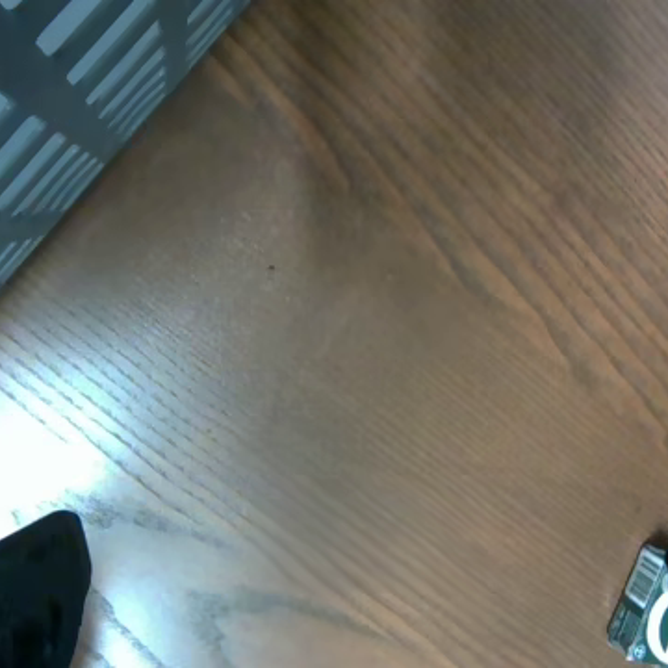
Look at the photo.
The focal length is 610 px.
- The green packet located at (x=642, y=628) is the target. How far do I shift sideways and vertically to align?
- Right by 161 millimeters and down by 241 millimeters
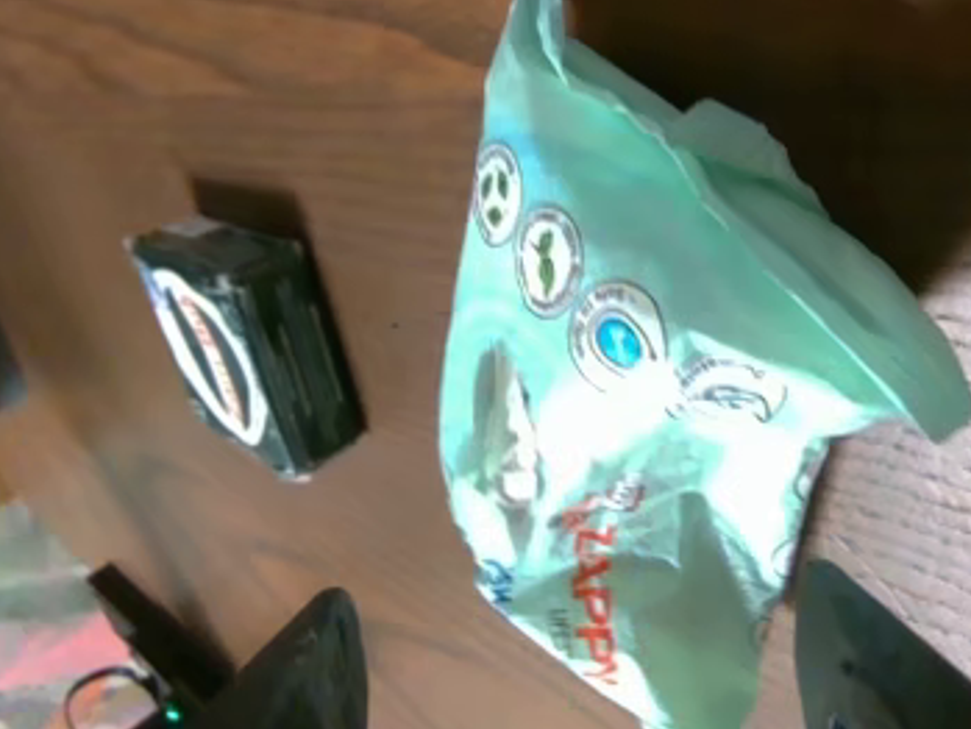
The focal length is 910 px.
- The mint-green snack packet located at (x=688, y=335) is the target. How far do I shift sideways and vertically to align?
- Right by 15 millimeters and up by 27 millimeters
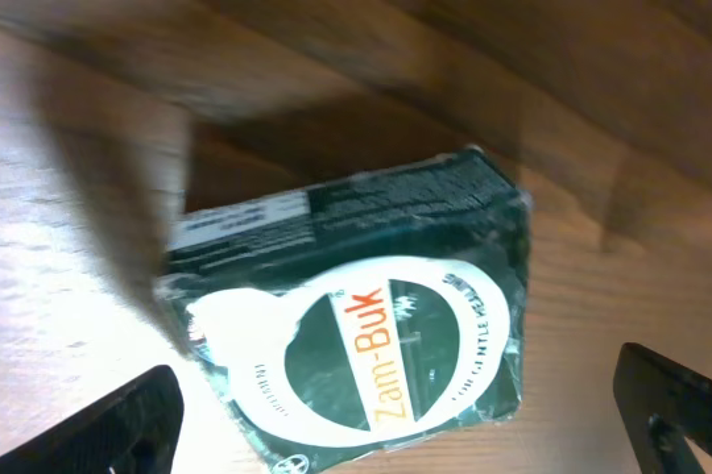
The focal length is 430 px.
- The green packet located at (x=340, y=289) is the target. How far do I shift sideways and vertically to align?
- Left by 7 millimeters and up by 33 millimeters
